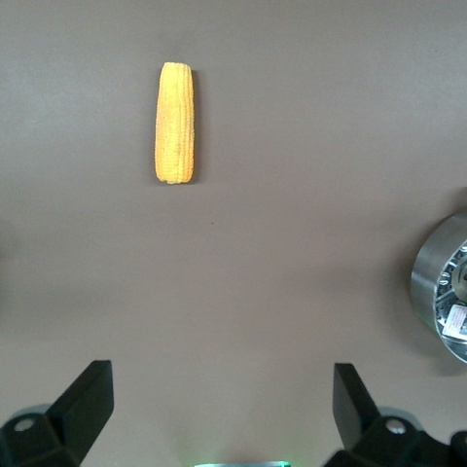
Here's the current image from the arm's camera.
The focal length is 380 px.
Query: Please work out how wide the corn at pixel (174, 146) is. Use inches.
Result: Roughly 1.9 in.
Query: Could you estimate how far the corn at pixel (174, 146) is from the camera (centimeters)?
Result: Maybe 48.8 cm.
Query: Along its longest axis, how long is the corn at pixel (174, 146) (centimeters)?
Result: Looks like 15.2 cm.
